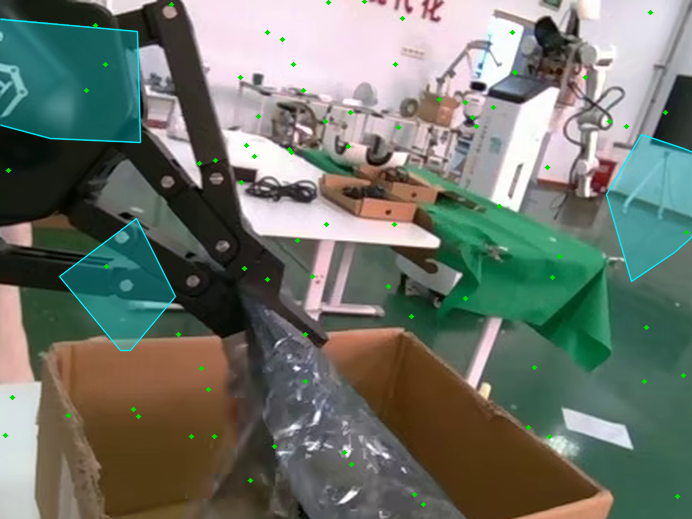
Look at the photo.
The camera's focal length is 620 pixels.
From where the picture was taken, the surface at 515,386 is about 255 centimetres away.
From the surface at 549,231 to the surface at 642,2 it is 637 centimetres.
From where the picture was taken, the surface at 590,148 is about 311 centimetres away.
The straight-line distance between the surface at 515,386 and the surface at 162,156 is 253 centimetres.
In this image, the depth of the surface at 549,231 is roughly 204 centimetres.
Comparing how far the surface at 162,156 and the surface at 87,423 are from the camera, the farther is the surface at 87,423.
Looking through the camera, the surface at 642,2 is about 715 centimetres away.
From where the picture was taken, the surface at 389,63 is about 657 centimetres away.
